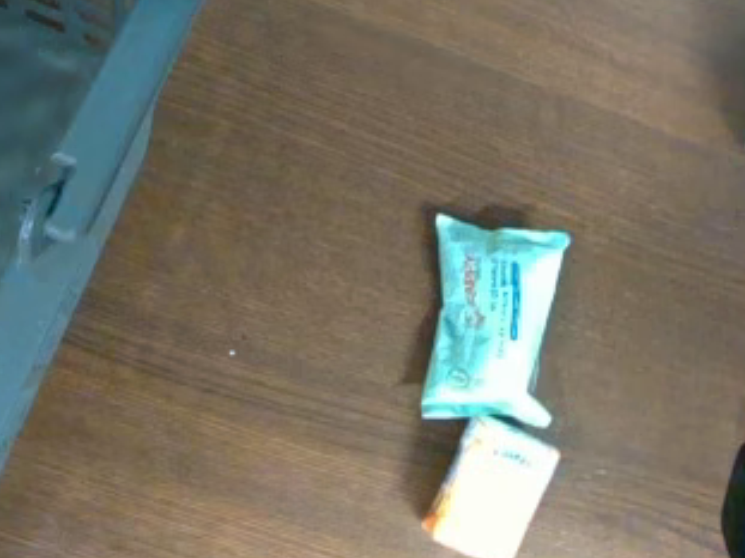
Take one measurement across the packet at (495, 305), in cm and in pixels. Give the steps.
Real size: about 11.4 cm
Opposite edges: (487, 413), (502, 232)
Size in the image = sqrt((502 - 487)^2 + (413 - 232)^2) = 182 px
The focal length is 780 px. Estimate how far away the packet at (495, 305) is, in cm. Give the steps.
Distance from the camera = focal length * real size / size in the image = 780 * 11.4 / 182 = 48.9 cm
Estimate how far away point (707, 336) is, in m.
0.534
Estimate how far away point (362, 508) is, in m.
0.469
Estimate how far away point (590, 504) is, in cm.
49.4
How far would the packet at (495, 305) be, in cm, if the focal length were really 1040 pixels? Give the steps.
Distance from the camera = focal length * real size / size in the image = 1040 * 11.4 / 182 = 65.1 cm
